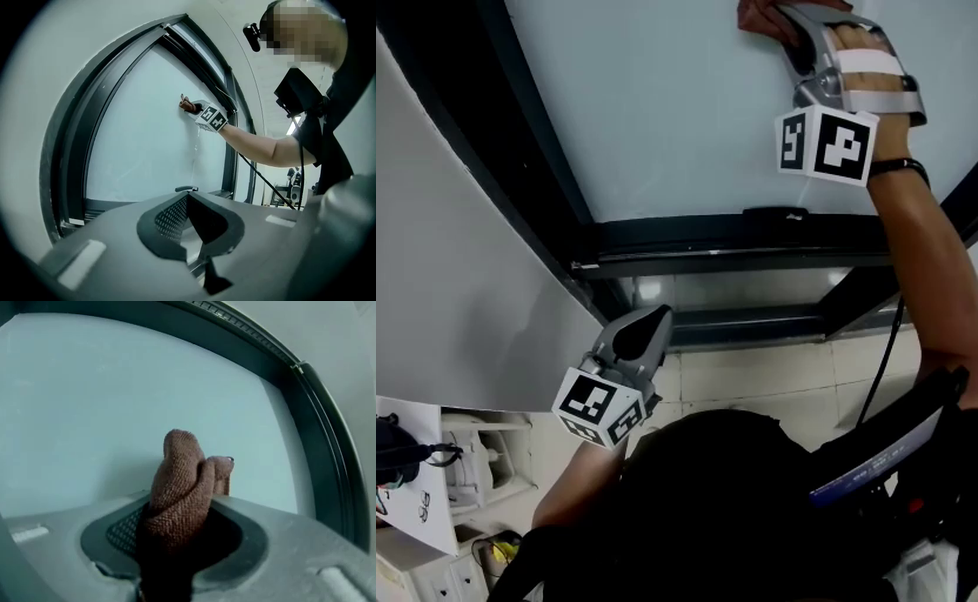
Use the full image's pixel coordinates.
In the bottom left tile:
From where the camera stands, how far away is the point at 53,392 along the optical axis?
3.56 inches

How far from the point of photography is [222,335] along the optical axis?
20.0cm

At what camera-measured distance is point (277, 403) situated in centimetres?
29.0

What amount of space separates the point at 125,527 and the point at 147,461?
63mm

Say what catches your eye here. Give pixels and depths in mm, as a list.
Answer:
- brown cloth (181, 484): 85 mm

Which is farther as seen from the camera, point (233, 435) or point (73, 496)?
point (233, 435)

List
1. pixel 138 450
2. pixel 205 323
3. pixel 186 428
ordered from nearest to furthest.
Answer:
1. pixel 138 450
2. pixel 186 428
3. pixel 205 323

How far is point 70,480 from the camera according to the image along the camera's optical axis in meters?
0.088

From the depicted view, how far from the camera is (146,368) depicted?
149mm

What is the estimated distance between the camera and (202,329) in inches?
7.43

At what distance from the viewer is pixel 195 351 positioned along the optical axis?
0.688ft

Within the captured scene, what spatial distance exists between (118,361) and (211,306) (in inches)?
7.45

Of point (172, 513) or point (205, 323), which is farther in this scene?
point (205, 323)

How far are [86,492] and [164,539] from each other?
72mm

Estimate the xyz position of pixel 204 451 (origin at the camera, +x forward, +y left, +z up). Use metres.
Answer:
(0.152, -0.018, -0.001)

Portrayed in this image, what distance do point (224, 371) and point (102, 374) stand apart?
0.217m

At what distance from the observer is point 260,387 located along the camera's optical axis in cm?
27.4

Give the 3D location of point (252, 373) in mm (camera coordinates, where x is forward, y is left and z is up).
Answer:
(284, -170, 189)
